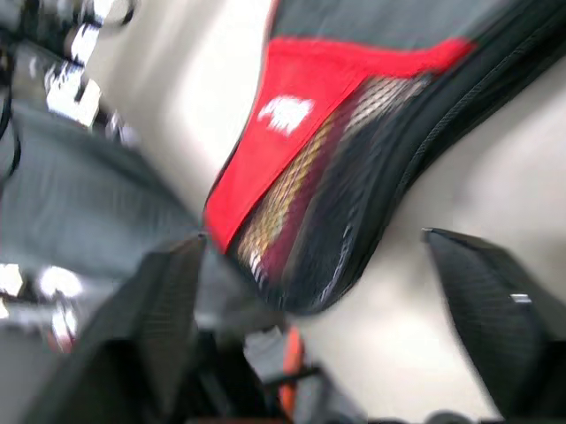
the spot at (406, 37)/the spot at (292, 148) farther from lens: the spot at (292, 148)
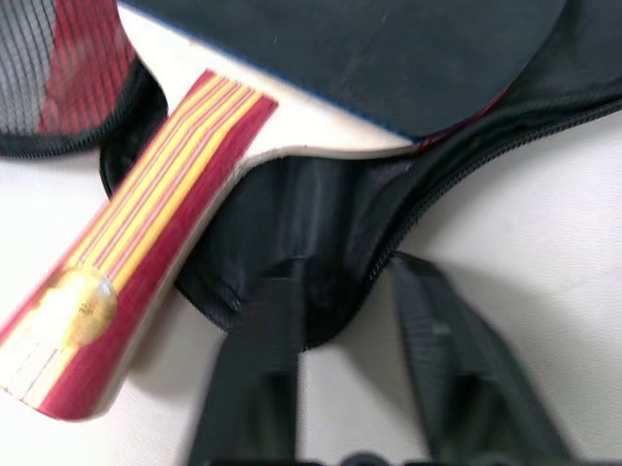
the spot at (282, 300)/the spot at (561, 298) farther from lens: the spot at (561, 298)
